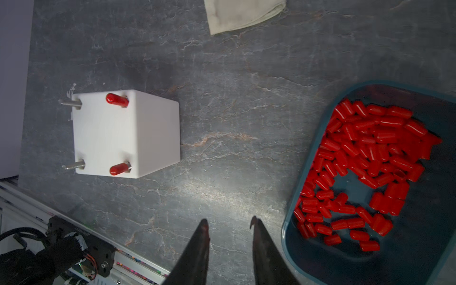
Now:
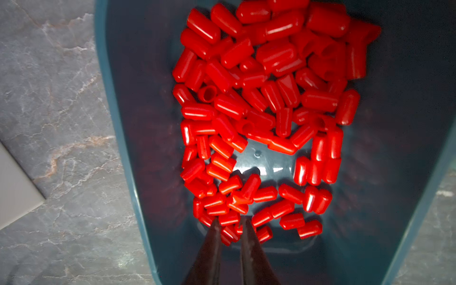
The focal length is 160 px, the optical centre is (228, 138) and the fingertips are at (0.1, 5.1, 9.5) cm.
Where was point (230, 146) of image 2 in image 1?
[337, 170]
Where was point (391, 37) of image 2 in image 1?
[447, 146]
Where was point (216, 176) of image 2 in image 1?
[320, 185]
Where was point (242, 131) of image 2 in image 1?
[351, 163]
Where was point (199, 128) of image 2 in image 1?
[322, 153]
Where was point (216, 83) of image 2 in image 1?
[348, 134]
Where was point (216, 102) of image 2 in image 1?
[343, 143]
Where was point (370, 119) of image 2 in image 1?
[427, 183]
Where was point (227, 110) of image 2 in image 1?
[349, 149]
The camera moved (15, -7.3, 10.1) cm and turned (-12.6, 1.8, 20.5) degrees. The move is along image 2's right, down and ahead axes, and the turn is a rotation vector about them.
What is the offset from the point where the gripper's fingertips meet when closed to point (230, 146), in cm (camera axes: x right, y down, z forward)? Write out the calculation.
Same point in image 1: (337, 170)
Lens distortion: small
With the camera's turn undone = (337, 170) rotated by (12.6, -1.8, -20.5) degrees = (329, 96)
Parallax in x = 329 − 230 = 99 px
Pixels from centre = 329 − 228 = 101 px
Depth = (focal length × move right − pixels from centre × move ahead) / parallax = (160 × 15 − 101 × 10.1) / 99 = (2400 − 1020.1) / 99 = 1379.9 / 99 = 13.9 cm
Right of the camera = (x − centre x) × depth / focal length = (230 − 228) × 13.9 / 160 = 0.2 cm
Down from the camera = (y − centre y) × depth / focal length = (146 − 138) × 13.9 / 160 = 0.7 cm
From the fingertips = (right, down, depth) − fingertips = (0.2, 0.7, 13.9) − (0.1, 5.1, 9.5) = (0.1, -4.4, 4.4) cm
Would the fingertips close on that exact spot? no
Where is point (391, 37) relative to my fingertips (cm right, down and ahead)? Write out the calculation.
Same point in image 1: (447, 146)
Lens distortion: small
With the camera's turn undone = (447, 146) rotated by (12.6, -1.8, -20.5) degrees = (430, 33)
Parallax in x = 430 − 391 = 39 px
Pixels from centre = 430 − 228 = 202 px
Depth = (focal length × move right − pixels from centre × move ahead) / parallax = (160 × 15 − 202 × 10.1) / 39 = (2400 − 2040.2) / 39 = 359.8 / 39 = 9.2 cm
Right of the camera ≈ 9.4 cm
Down from the camera ≈ -5.5 cm
From the fingertips = (right, down, depth) − fingertips = (9.4, -5.5, 9.2) − (0.1, 5.1, 9.5) = (9.3, -10.6, -0.3) cm
Would the fingertips close on that exact spot? no
